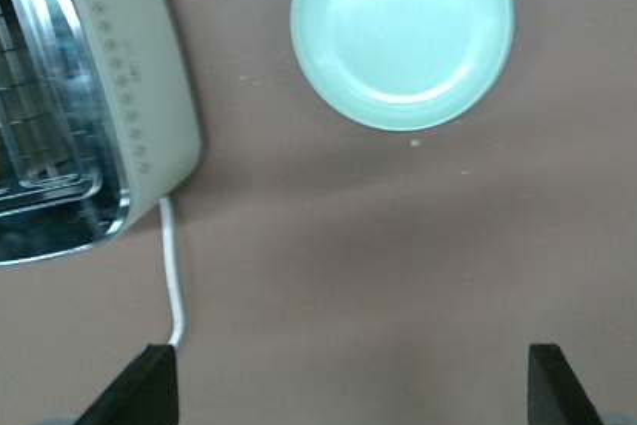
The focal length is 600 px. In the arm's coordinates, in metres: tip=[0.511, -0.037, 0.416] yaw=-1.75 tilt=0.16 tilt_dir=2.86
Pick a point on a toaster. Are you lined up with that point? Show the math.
Toaster: pixel (128, 62)
Where the gripper would land: (388, 90)
Gap right in the image ≈ -0.191 m
Gap up in the image ≈ 0.047 m
Image right, in the arm's axes = (cos(yaw), sin(yaw)) = (cos(-1.75), sin(-1.75)) = (-0.178, -0.984)
Image up, in the arm's axes = (-sin(yaw), cos(yaw)) = (0.984, -0.178)
Move = gap right × image right + gap up × image up = -0.191 × (-0.178, -0.984) + 0.047 × (0.984, -0.178) = (0.080, 0.180) m
Goal = tip + move = (0.511, -0.037) + (0.080, 0.180) = (0.591, 0.143) m
Length of the move = √(0.080² + 0.180²) = 0.197 m
Lined up (within 0.02 m)? 0.197 ≥ 0.02, so no
